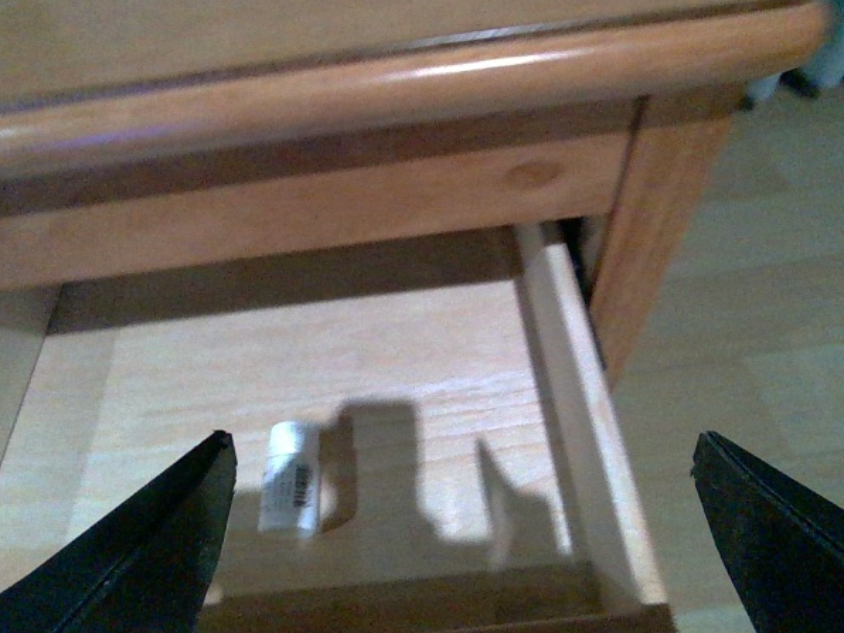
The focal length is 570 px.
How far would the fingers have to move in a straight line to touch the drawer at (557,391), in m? The gap is 0.233 m.
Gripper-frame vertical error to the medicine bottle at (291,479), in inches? It's 5.8 in down in the gripper's frame.
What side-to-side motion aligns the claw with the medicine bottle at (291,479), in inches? 2.9 in to the left.
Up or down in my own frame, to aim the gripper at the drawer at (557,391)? The gripper should go down.
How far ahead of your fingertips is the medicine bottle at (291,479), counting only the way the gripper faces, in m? Looks like 0.140 m.
